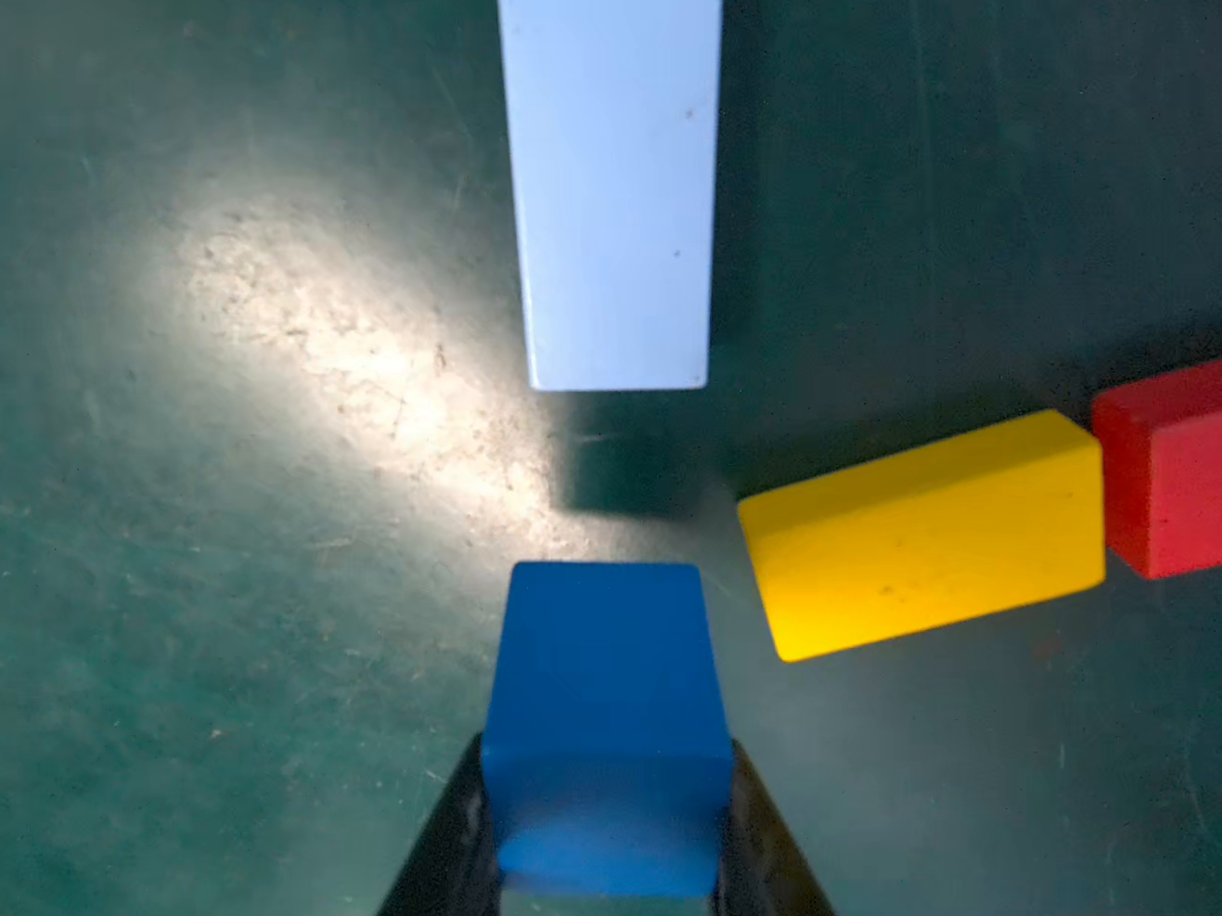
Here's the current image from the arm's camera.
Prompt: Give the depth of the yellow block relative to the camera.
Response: roughly 10.8 cm

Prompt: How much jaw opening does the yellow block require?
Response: roughly 3.0 cm

